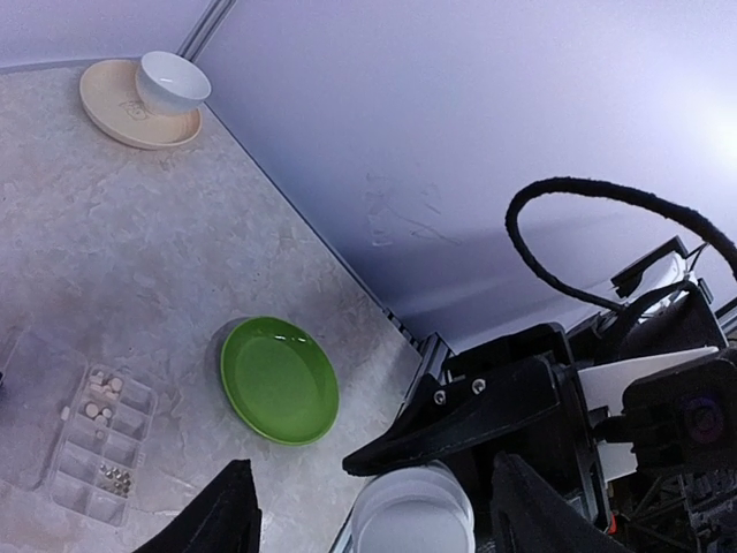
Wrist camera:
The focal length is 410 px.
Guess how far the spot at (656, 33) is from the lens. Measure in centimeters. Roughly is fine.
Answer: 42 centimeters
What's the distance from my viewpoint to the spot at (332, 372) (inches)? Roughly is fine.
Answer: 19 inches
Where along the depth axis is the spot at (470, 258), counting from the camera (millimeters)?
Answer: 670 millimeters
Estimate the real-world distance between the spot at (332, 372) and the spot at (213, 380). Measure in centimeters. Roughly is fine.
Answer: 15 centimeters
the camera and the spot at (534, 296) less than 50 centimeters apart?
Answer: nope
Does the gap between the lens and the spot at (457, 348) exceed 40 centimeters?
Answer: yep
